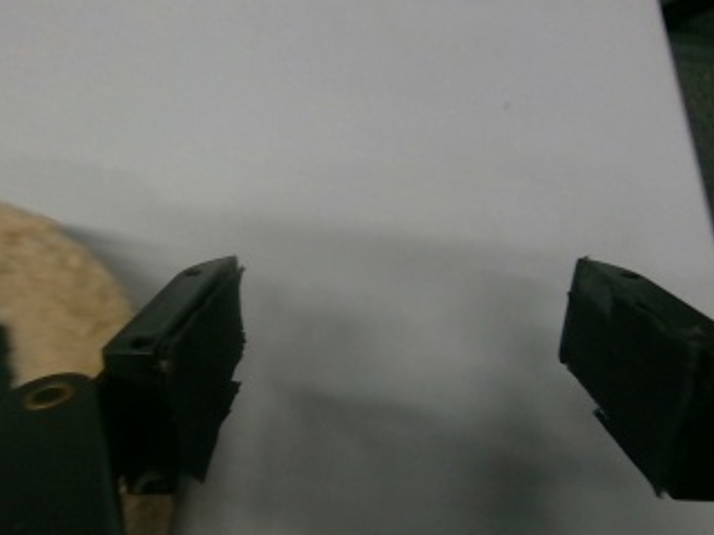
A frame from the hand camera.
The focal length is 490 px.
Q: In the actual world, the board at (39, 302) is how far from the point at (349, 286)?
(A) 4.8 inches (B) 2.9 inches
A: (B)
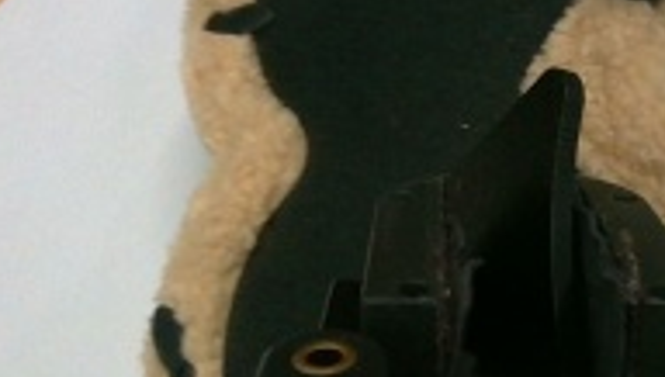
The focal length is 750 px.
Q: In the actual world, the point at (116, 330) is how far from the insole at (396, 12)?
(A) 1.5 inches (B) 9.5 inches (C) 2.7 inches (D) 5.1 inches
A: (D)
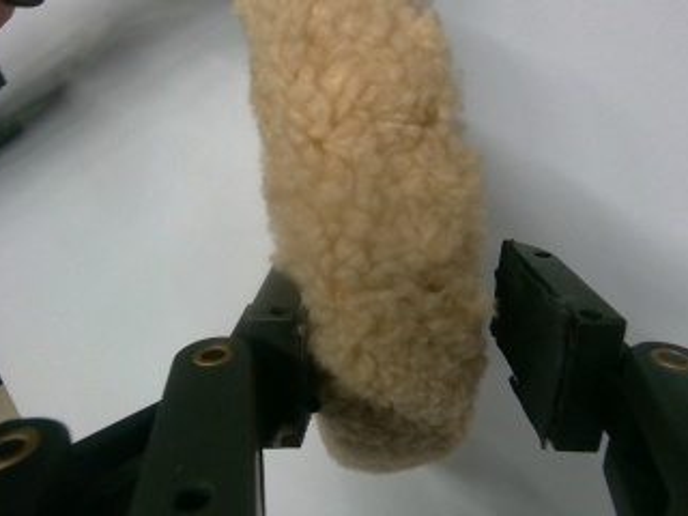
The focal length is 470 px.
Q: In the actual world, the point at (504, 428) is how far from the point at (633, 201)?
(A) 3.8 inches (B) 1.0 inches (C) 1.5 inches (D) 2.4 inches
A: (A)
